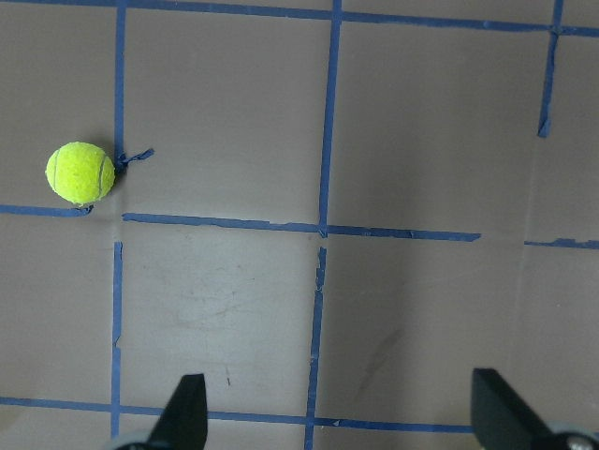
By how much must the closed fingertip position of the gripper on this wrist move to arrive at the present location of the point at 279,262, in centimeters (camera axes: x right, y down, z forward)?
(-4.1, -1.4, 35.2)

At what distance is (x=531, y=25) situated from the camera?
0.480m

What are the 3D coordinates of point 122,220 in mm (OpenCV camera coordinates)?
(-213, -4, 508)

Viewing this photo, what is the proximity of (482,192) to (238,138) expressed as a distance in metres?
0.289

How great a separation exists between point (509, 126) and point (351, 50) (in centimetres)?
20.0

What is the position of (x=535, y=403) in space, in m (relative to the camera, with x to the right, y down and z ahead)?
(0.286, 0.221, 0.531)

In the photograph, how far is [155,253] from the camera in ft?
1.681

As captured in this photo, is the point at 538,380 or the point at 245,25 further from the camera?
the point at 538,380

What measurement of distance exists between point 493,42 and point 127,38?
409mm

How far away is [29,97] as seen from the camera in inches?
19.36

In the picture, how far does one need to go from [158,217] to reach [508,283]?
1.381 feet

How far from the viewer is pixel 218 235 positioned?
509mm

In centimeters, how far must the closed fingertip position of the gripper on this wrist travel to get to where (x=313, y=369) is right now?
38.6

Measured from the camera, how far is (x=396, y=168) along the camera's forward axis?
0.499m

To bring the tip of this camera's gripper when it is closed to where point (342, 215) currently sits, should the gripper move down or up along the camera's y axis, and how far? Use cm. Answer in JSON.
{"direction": "up", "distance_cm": 6.9}

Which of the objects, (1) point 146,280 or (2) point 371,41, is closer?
(2) point 371,41

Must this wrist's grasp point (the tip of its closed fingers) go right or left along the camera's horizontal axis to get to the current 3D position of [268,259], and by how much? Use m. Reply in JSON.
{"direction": "left", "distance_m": 0.054}

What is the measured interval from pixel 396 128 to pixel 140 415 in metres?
0.465

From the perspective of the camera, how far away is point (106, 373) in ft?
1.739

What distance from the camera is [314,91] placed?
1.608 ft

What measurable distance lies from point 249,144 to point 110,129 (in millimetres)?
160

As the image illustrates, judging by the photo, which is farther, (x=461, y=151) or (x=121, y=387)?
(x=121, y=387)

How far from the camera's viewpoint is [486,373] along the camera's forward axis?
0.454 feet

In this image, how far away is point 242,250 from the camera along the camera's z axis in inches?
20.13

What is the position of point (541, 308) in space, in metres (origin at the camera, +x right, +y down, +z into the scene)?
(0.285, 0.101, 0.517)
